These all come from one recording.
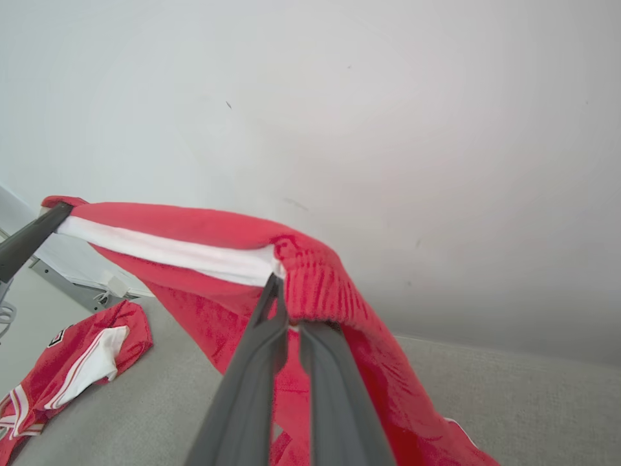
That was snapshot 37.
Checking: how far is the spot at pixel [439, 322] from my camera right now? 528 millimetres.
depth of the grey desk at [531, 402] 267 millimetres.
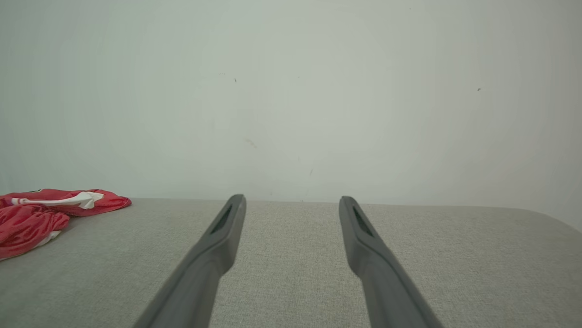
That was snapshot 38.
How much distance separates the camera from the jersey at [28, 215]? 348 millimetres.
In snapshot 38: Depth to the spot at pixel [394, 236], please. 328 millimetres.
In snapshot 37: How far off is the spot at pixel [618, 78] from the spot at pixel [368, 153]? 200 millimetres.
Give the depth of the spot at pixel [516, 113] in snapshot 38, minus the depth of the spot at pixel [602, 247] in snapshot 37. 185 millimetres.
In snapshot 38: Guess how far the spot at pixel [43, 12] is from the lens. 625 millimetres.
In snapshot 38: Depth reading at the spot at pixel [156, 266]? 290 millimetres.
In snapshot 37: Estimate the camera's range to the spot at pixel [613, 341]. 392 millimetres.
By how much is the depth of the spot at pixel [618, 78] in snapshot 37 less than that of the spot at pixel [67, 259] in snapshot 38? 99 millimetres.
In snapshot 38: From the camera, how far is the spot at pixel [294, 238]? 331 millimetres.
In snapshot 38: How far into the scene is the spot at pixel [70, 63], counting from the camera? 662 millimetres.
